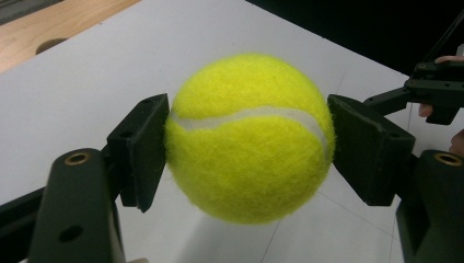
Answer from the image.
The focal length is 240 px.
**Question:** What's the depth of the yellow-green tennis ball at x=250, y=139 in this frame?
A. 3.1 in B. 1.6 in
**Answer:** A.

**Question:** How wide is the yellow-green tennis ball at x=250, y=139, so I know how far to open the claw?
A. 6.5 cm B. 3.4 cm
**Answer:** A.

